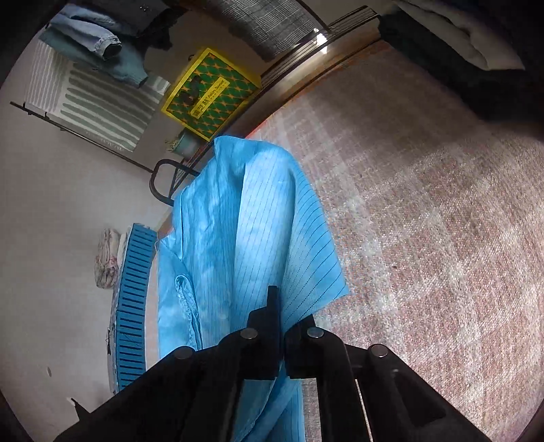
Estimate how far the pinkish checked cloth-covered table located at (424, 221) lies from the spot at pixel (224, 257) in the physical scene.
21.6 centimetres.
Not the pixel distance, the real one: how far is the yellow-green patterned box located at (209, 93) from the spot at pixel (100, 262)?
207.9 centimetres.
Find the depth of the yellow-green patterned box located at (209, 93).
63.3 centimetres.
